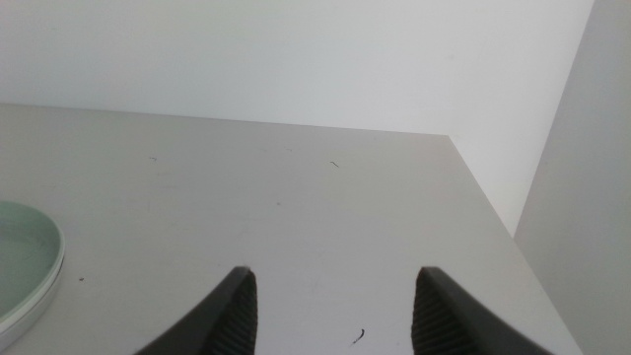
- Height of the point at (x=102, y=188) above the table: 0.0 centimetres
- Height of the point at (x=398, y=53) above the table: 11.6 centimetres
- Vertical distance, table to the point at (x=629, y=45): 16.4 centimetres
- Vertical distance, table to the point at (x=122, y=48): 9.3 centimetres
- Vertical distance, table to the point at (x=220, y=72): 7.0 centimetres
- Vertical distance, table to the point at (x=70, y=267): 0.0 centimetres
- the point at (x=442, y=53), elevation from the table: 12.1 centimetres
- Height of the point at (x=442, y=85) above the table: 7.7 centimetres
